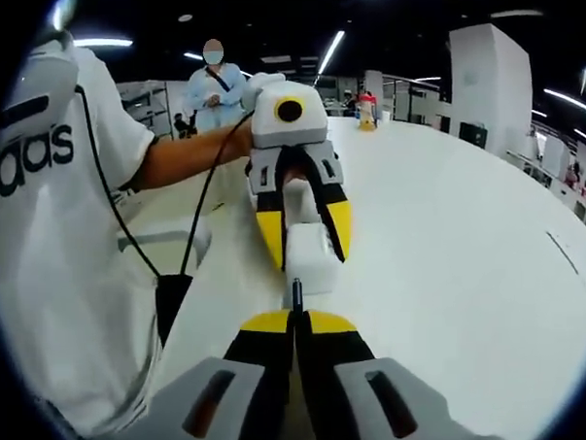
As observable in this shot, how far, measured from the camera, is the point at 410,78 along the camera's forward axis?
4.17 metres

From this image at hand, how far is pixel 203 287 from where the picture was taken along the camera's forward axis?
0.528 feet

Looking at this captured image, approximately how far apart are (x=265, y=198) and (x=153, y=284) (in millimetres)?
288

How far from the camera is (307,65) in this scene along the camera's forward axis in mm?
4974

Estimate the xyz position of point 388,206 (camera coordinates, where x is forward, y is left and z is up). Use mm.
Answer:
(258, -129, 19)

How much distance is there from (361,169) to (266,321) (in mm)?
361

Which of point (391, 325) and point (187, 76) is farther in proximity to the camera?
point (187, 76)

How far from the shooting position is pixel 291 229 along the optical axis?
0.17 m

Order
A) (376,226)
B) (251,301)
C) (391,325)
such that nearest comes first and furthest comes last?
(391,325), (251,301), (376,226)

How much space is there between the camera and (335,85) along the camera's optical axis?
521.5 cm

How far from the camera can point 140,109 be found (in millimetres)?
2913

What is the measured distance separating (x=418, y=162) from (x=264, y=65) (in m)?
6.55

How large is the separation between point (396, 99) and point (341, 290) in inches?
265.00

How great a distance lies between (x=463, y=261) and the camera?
0.16 m

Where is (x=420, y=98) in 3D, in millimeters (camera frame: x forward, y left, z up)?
(4254, -3606, 3500)

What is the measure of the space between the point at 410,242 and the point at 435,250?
3.1cm

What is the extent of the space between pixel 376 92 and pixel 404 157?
6.38 meters

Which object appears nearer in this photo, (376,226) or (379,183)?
(376,226)

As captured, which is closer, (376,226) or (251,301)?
(251,301)

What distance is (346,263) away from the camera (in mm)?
177

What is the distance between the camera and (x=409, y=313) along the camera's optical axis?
4.92 inches

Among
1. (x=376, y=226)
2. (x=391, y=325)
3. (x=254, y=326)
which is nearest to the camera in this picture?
(x=254, y=326)

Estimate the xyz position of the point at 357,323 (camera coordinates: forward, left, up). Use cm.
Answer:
(12.6, -4.5, -7.3)
